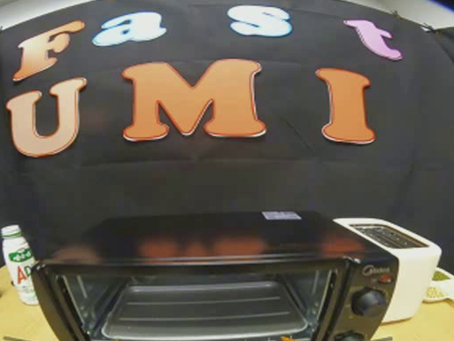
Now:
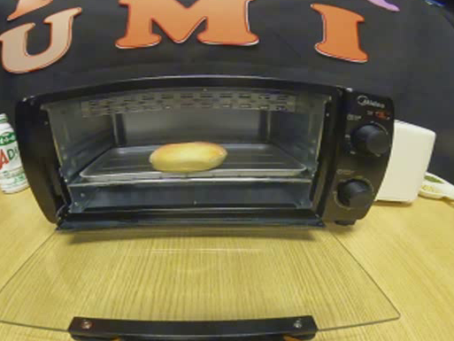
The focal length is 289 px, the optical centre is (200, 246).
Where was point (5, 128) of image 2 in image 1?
[20, 244]
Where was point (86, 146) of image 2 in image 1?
[104, 291]
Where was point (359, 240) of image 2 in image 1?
out of view
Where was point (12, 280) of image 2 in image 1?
out of view
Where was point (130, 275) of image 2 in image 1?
out of view
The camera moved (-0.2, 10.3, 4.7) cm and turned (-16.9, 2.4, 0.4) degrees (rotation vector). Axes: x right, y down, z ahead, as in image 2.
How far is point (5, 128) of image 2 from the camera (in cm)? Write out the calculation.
Same point in image 1: (20, 244)
Lens distortion: too large to triangulate
Estimated depth: about 39.3 cm
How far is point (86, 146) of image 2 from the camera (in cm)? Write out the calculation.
Same point in image 1: (104, 291)
Lens distortion: too large to triangulate
Estimated depth: about 32.2 cm
